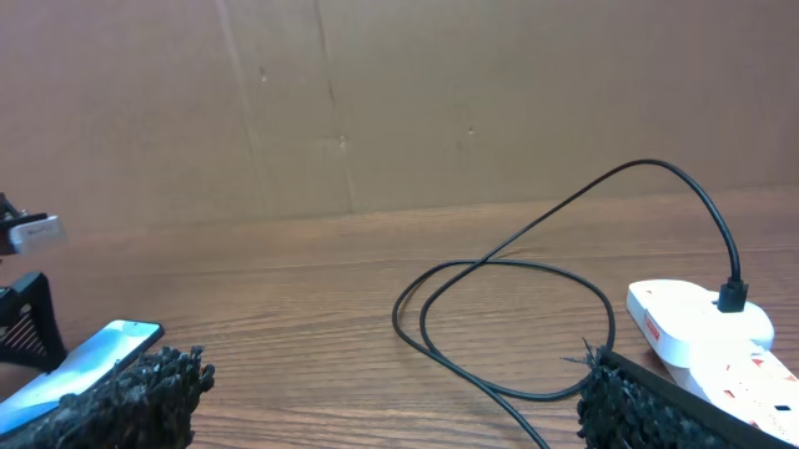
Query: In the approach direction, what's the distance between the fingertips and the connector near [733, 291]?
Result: 0.17 meters
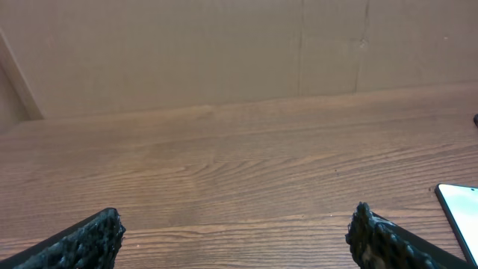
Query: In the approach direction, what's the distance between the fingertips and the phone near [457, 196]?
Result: 0.16 meters
